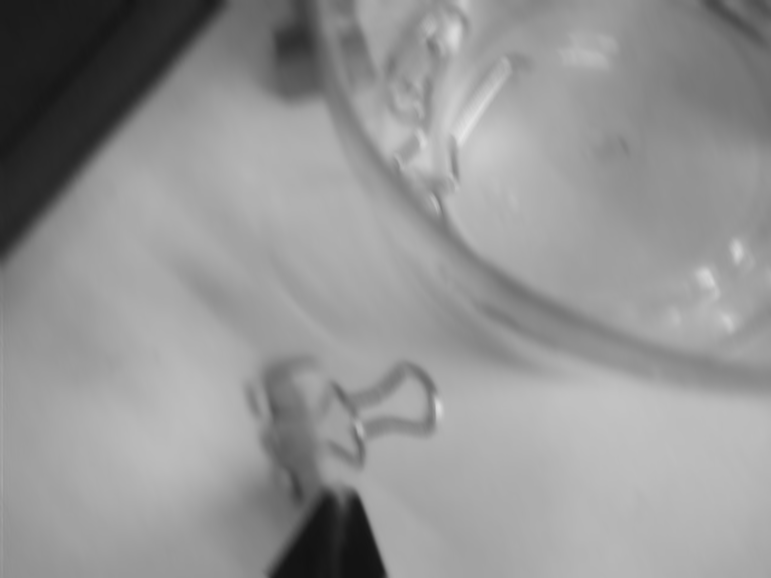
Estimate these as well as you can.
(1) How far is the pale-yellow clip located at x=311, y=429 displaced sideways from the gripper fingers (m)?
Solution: left: 0.01
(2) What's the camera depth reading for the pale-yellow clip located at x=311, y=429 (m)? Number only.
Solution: 0.12
